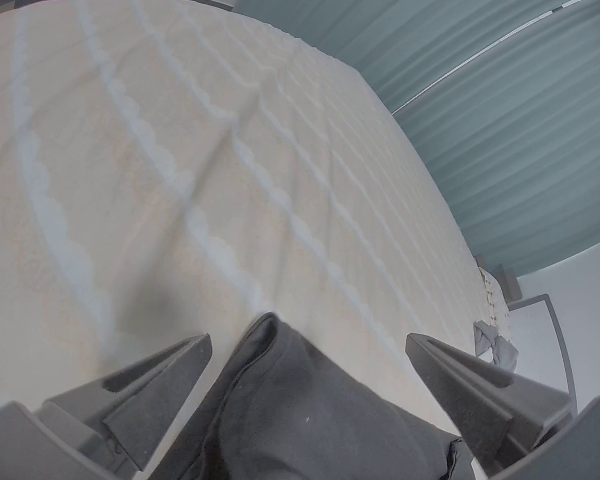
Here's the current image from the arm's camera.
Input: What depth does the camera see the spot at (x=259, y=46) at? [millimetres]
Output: Around 286 mm.
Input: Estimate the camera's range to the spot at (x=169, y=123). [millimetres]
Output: Around 134 mm.
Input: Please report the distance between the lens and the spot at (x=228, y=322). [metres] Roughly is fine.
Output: Around 0.12 m.
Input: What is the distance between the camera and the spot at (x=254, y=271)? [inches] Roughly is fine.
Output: Around 6 in.
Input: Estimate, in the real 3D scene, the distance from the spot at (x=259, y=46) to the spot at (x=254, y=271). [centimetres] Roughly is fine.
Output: Around 39 cm.
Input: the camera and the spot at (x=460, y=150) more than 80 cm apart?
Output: Yes.
